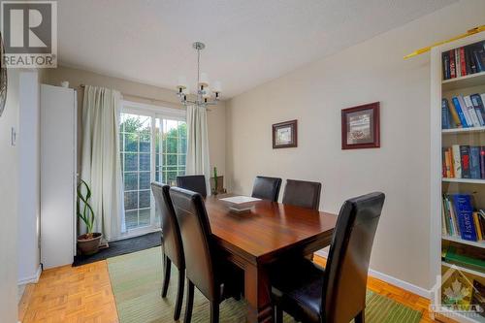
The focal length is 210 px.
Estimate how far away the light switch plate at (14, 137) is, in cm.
134.6
